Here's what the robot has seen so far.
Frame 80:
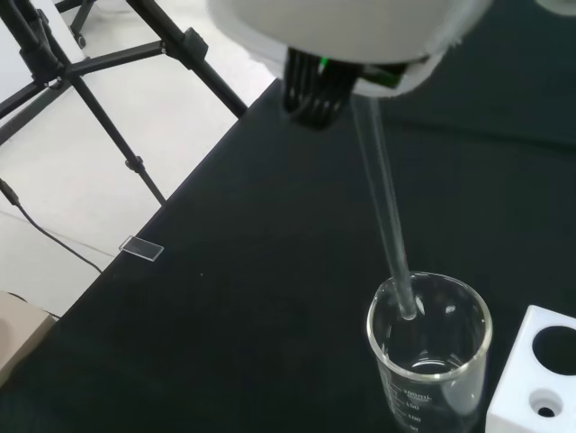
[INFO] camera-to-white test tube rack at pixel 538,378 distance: 28.3 cm
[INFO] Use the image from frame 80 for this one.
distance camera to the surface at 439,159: 53.4 cm
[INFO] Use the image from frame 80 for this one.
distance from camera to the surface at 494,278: 43.0 cm
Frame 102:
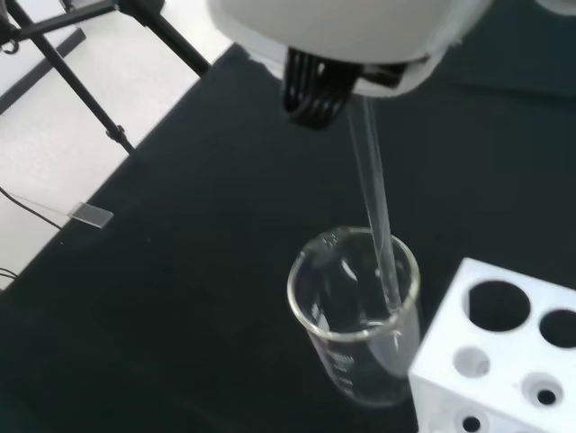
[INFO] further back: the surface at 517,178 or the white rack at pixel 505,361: the surface at 517,178
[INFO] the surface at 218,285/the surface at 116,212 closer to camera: the surface at 218,285
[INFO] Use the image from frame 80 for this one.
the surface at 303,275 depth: 47.3 cm
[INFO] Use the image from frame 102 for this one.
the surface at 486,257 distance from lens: 38.2 cm
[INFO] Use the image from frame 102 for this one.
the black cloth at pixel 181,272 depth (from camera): 44.4 cm
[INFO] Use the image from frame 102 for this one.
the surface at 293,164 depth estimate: 49.2 cm
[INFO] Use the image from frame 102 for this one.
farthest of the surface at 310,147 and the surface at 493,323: the surface at 310,147
